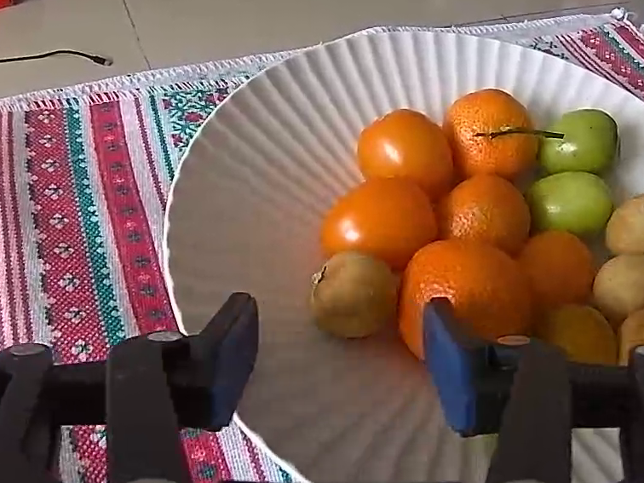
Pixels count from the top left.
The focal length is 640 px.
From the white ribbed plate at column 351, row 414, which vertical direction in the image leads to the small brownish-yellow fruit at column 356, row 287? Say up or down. Up
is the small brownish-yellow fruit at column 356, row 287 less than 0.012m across Nope
